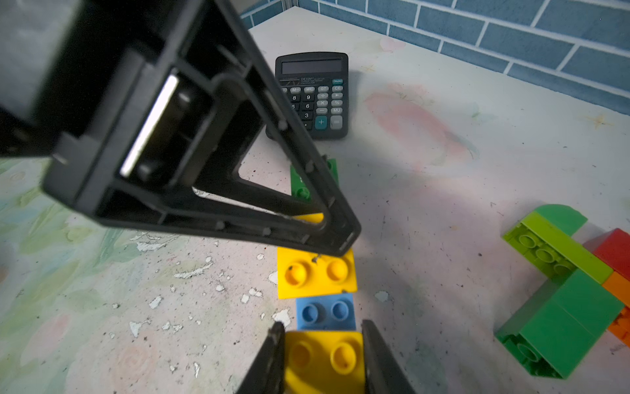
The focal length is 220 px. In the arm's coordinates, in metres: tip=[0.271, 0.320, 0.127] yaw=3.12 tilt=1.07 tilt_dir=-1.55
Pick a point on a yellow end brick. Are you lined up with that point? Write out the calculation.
Yellow end brick: at (324, 362)
Where the gripper would land, going straight down: (319, 331)
Offset right in the image ≈ 0.003 m
Offset up in the image ≈ -0.011 m
Image right, in the arm's axes = (cos(yaw), sin(yaw)) = (cos(3.12), sin(3.12)) = (-1.000, 0.022)
Image up, in the arm's axes = (-sin(yaw), cos(yaw)) = (-0.022, -1.000)
Move = offset right × image right + offset up × image up = 0.003 × (-1.000, 0.022) + (-0.011) × (-0.022, -1.000) = (-0.003, 0.011) m
Goal = tip + move = (0.271, 0.320) + (-0.003, 0.011) = (0.268, 0.331) m
Distance to move = √((-0.003)² + 0.011²) = 0.011 m
Lined up (within 0.02 m)? 0.011 < 0.02, so yes
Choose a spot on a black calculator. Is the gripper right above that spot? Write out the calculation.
Black calculator: at (314, 95)
Where the gripper would land, going straight down: (319, 331)
Offset right in the image ≈ -0.017 m
Offset up in the image ≈ 0.313 m
Image right, in the arm's axes = (cos(yaw), sin(yaw)) = (cos(3.12), sin(3.12)) = (-1.000, 0.022)
Image up, in the arm's axes = (-sin(yaw), cos(yaw)) = (-0.022, -1.000)
Move = offset right × image right + offset up × image up = -0.017 × (-1.000, 0.022) + 0.313 × (-0.022, -1.000) = (0.010, -0.313) m
Goal = tip + move = (0.271, 0.320) + (0.010, -0.313) = (0.281, 0.007) m
Distance to move = √(0.010² + (-0.313)²) = 0.313 m
Lined up (within 0.02 m)? 0.313 ≥ 0.02, so no
